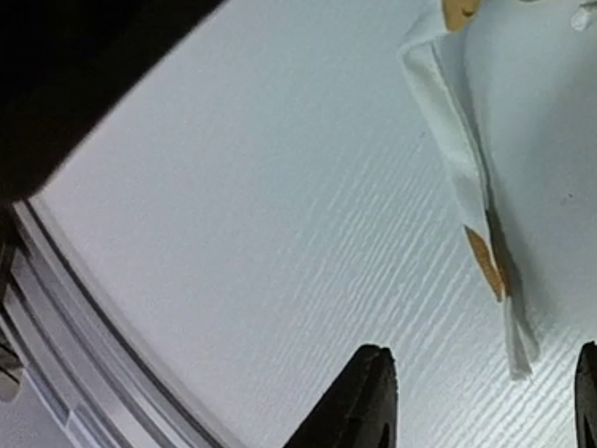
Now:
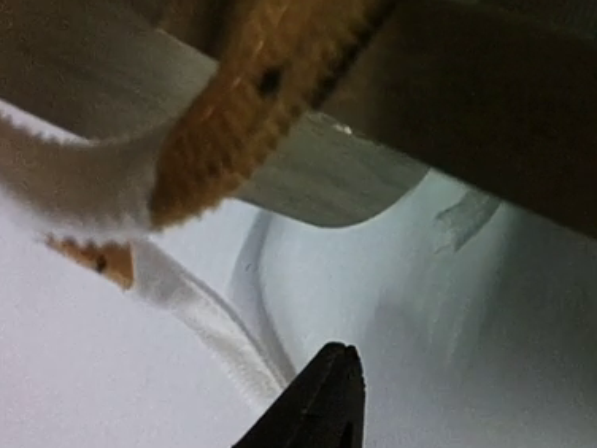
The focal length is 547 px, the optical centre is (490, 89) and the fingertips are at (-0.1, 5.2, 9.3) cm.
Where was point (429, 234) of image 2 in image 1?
[571, 16]
